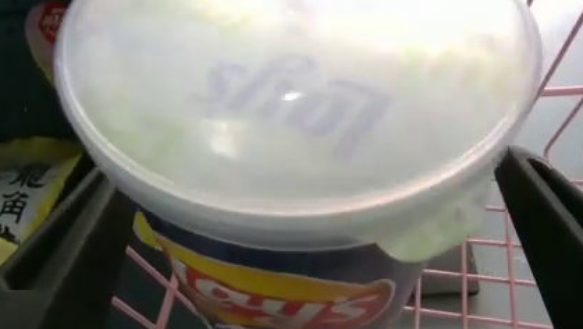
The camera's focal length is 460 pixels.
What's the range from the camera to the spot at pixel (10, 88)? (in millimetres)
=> 449mm
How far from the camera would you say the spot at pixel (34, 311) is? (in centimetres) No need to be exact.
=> 7cm
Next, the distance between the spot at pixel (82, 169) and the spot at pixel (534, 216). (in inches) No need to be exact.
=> 18in
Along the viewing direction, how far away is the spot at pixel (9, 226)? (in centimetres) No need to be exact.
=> 43cm
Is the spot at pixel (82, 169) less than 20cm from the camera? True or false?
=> false
